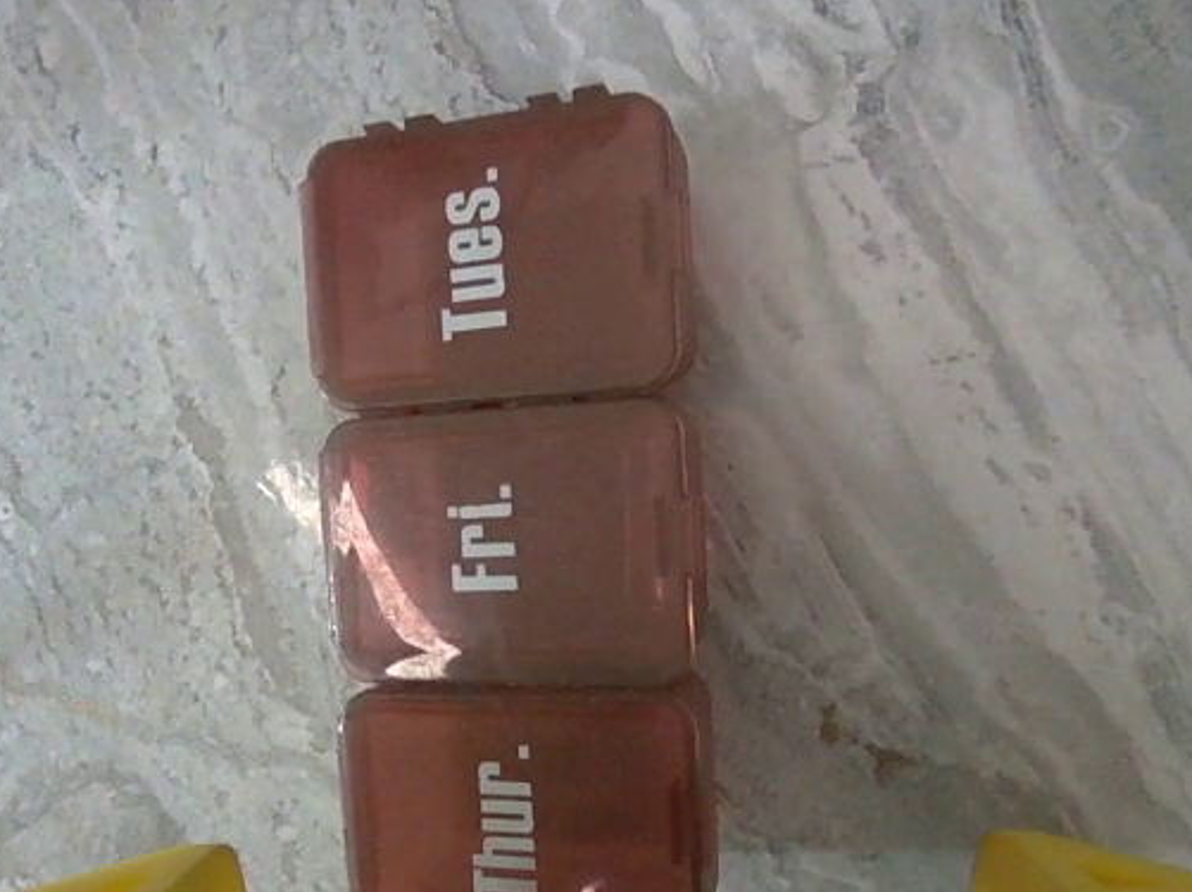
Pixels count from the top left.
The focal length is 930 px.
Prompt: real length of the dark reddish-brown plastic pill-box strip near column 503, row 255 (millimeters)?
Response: 41 mm end to end.

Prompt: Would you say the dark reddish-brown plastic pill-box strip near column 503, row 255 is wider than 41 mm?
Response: No.

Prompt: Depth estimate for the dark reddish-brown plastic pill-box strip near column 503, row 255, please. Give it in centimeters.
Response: It's 9.3 cm away.

